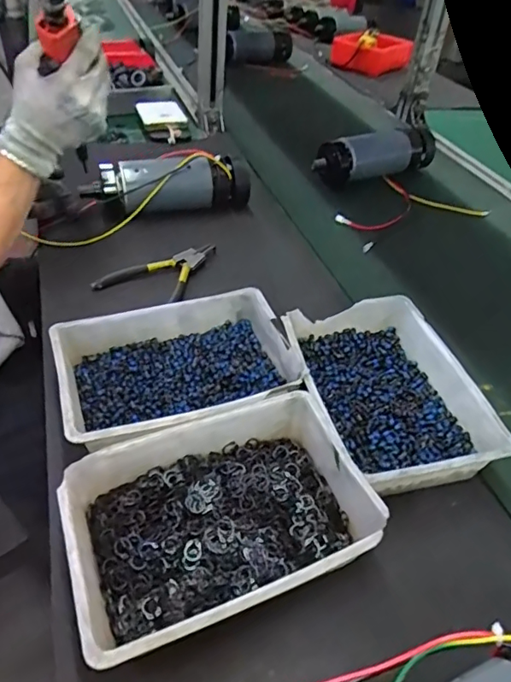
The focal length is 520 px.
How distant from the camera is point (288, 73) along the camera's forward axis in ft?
4.733

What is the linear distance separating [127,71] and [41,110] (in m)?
0.620

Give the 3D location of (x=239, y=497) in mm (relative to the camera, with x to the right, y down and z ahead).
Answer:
(-12, 119, 393)

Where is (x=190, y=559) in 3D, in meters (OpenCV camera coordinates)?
(-0.045, 0.152, 0.363)

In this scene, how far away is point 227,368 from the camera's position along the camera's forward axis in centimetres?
50.6

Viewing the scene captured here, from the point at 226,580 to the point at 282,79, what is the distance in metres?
1.402

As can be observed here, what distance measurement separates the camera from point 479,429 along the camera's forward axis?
1.458 feet

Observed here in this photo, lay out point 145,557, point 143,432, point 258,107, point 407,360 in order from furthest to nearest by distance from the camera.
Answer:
point 258,107
point 407,360
point 143,432
point 145,557

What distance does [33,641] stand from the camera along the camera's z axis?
97.9 cm

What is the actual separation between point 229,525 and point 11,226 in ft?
1.275

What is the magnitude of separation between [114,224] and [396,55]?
116.6cm

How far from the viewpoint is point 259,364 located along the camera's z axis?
51.1 cm

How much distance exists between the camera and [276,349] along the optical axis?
19.73 inches

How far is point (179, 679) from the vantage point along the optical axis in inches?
12.70

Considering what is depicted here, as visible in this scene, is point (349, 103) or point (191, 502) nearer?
point (191, 502)

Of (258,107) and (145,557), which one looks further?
(258,107)

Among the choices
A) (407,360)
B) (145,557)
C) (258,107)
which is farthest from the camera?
(258,107)

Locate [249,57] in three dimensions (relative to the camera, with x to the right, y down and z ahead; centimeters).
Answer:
(-1.6, -79.3, 145.6)

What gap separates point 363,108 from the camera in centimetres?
137.0

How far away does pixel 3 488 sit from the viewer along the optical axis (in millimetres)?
734

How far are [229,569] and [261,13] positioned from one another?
6.958 feet

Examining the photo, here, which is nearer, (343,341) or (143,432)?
(143,432)

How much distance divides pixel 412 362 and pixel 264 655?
307mm
